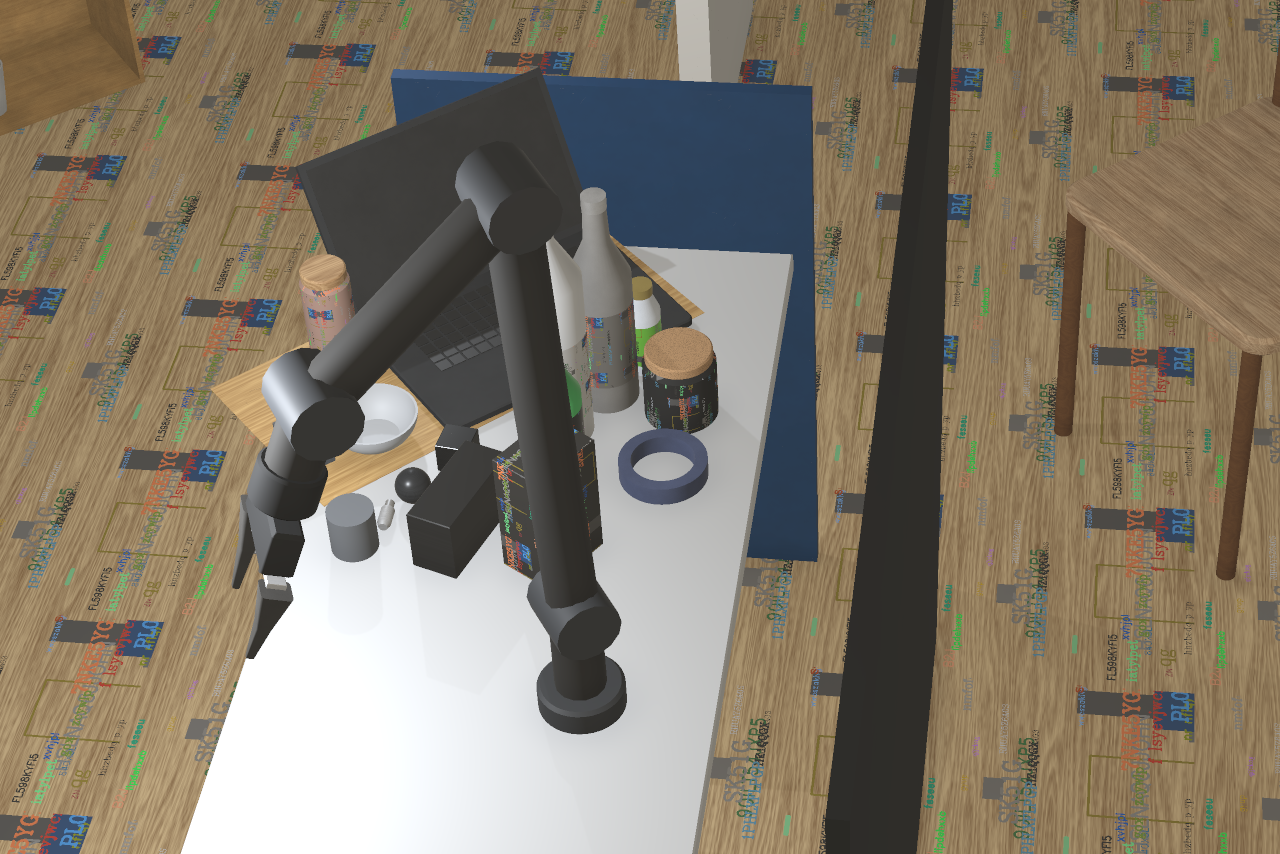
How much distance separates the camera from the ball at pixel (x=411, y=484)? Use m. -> 3.3
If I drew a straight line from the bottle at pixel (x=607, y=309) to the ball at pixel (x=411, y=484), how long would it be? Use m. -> 0.3
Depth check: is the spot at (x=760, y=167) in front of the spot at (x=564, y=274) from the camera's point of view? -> no
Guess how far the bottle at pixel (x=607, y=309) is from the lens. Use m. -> 3.3
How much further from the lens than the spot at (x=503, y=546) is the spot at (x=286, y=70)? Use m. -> 2.0
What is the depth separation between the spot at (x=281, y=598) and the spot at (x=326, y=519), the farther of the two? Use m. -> 0.6
